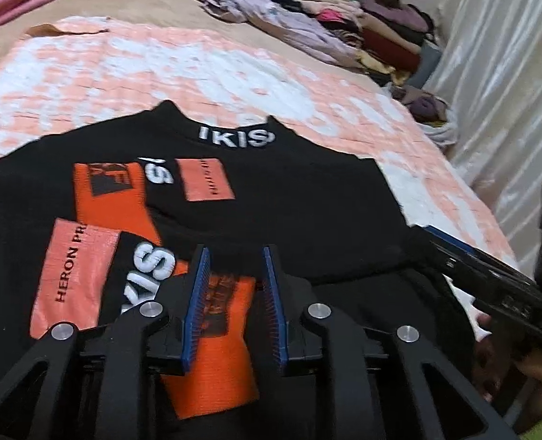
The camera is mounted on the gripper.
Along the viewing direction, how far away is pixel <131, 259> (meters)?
0.145 meters.
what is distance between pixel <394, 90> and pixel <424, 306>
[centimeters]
171.6 centimeters.
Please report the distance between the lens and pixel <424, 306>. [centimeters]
26.5 centimeters.
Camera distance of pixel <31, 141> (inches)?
6.7 inches.
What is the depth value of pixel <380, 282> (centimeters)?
26.1 centimeters.
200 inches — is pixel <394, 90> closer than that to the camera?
Yes.
